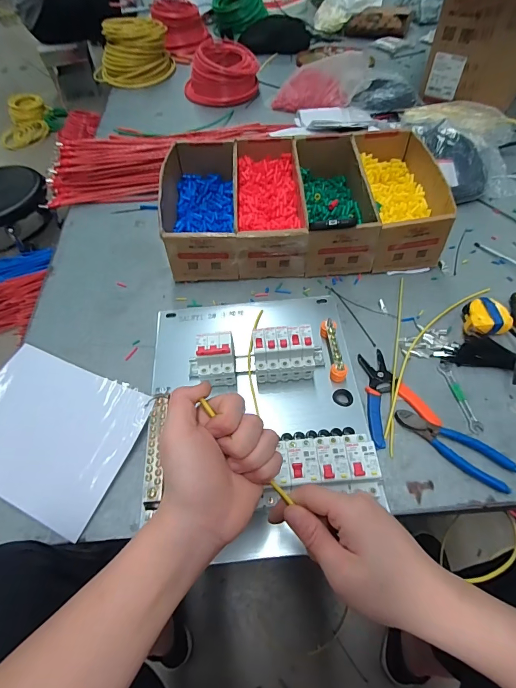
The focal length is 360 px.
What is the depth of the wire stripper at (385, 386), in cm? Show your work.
Edges: (358, 355), (440, 425)
Physical span across the view ≈ 16.7 cm
Span in the image = sqrt((440 - 358)^2 + (425 - 355)^2) = 108 px
Depth = focal length * physical span / span in the image = 360 * 16.7 / 108 = 55.7 cm
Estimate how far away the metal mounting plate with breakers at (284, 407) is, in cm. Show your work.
Edges: (232, 303), (300, 555)
Physical span across the view ≈ 38.9 cm
Span in the image = sqrt((300 - 232)^2 + (555 - 303)^2) = 261 px
Depth = focal length * physical span / span in the image = 360 * 38.9 / 261 = 53.7 cm
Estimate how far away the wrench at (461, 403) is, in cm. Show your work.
Edges: (441, 362), (479, 434)
Physical span across the view ≈ 12.4 cm
Span in the image = sqrt((479 - 441)^2 + (434 - 362)^2) = 81 px
Depth = focal length * physical span / span in the image = 360 * 12.4 / 81 = 55.1 cm
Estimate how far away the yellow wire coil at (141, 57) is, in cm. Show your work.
Edges: (100, 65), (176, 65)
Physical span across the view ≈ 25.8 cm
Span in the image = 176 - 100 = 76 px
Depth = focal length * physical span / span in the image = 360 * 25.8 / 76 = 122.2 cm
